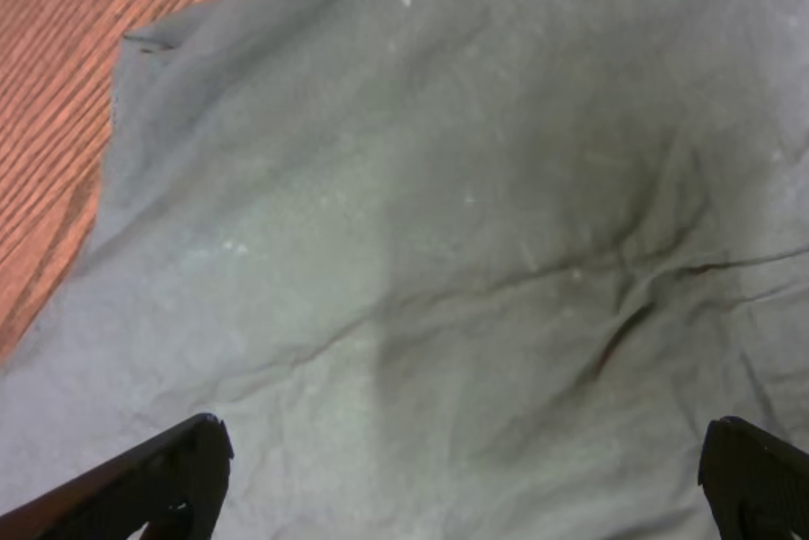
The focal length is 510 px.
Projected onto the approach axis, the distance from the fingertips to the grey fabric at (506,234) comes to ninety-five millimetres.
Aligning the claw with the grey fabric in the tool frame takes fourteen millimetres right and four millimetres up.
